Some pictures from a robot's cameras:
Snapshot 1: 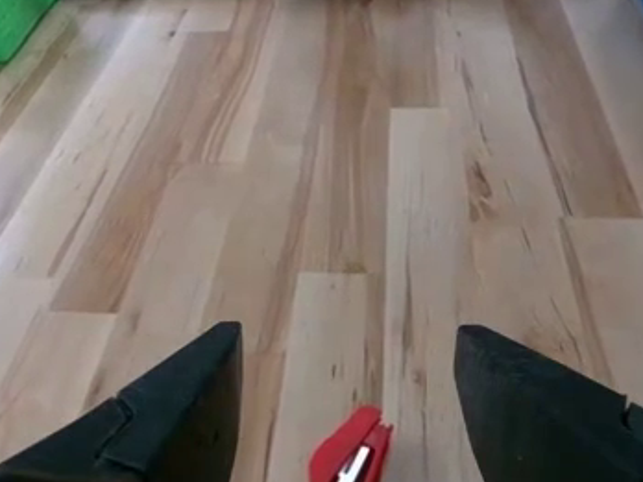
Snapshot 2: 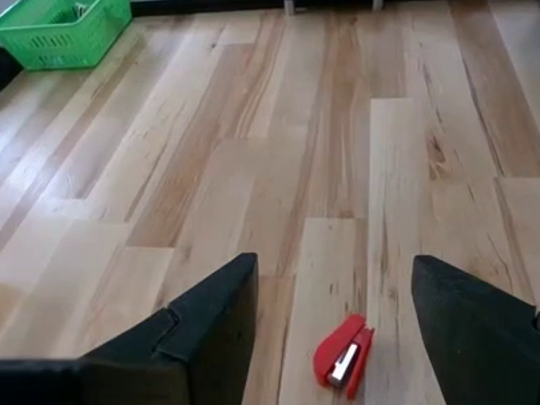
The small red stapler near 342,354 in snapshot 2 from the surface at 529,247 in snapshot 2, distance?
about 14.2 centimetres
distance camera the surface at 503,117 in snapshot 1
about 39.1 centimetres
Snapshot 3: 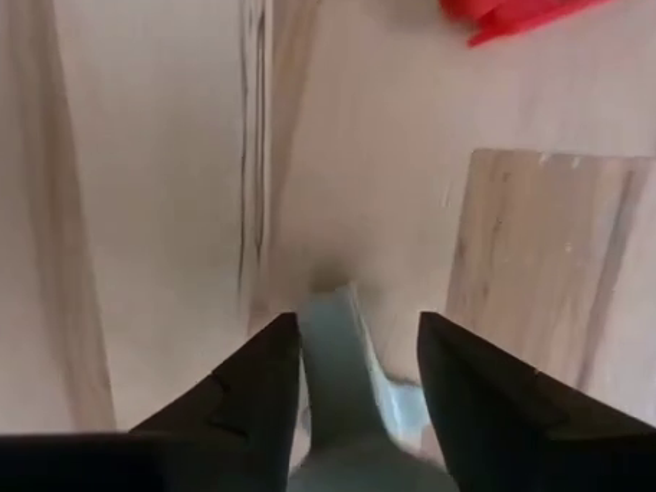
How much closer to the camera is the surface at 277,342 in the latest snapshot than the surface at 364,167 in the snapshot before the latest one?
24.7 centimetres
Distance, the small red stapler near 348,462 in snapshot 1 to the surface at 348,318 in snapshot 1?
about 7.9 centimetres
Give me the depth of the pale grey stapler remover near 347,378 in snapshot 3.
about 9.6 centimetres
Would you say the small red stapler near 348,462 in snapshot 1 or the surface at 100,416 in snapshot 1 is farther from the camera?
the small red stapler near 348,462 in snapshot 1
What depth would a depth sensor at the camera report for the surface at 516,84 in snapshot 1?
about 41.7 centimetres
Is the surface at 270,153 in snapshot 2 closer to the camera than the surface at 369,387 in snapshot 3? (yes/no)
no
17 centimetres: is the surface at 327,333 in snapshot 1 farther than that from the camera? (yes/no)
yes
